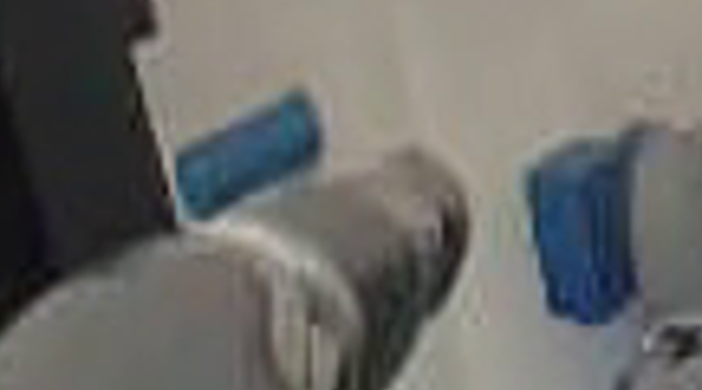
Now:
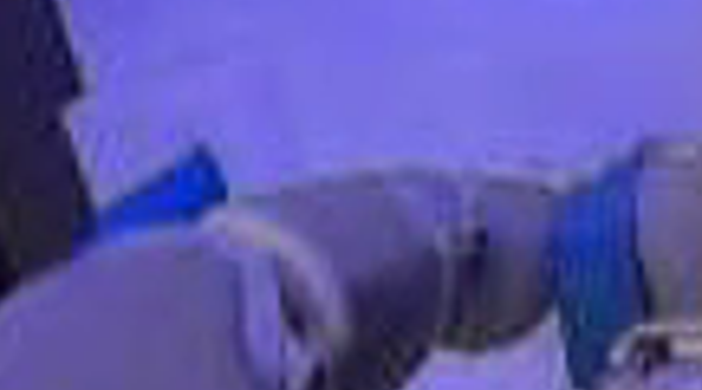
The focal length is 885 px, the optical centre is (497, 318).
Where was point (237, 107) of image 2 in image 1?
[345, 51]
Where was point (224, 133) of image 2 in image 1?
[328, 78]
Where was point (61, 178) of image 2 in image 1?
[122, 122]
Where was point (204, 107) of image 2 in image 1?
[307, 49]
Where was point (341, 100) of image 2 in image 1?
[469, 53]
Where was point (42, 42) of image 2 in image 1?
out of view
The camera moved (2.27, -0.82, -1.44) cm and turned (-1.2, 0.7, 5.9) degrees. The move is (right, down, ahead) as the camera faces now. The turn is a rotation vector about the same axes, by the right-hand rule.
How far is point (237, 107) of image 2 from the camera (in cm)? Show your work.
Match in image 1: (345, 51)
Lens distortion: too large to triangulate
Estimated depth ≈ 23.2 cm
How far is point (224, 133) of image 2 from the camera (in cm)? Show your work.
Match in image 1: (328, 78)
Lens distortion: too large to triangulate
Estimated depth ≈ 24.4 cm
